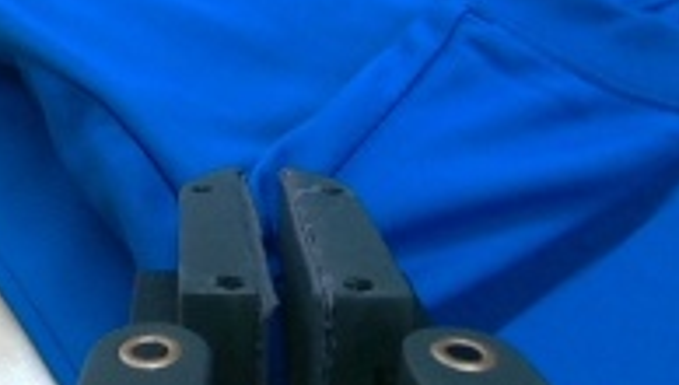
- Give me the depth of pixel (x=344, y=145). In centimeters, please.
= 14.1
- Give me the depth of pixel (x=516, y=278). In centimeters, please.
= 14.5
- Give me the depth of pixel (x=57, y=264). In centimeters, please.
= 12.7
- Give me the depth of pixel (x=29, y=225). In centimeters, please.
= 13.2
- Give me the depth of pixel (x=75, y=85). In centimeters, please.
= 13.2
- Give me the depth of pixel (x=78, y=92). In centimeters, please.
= 13.2
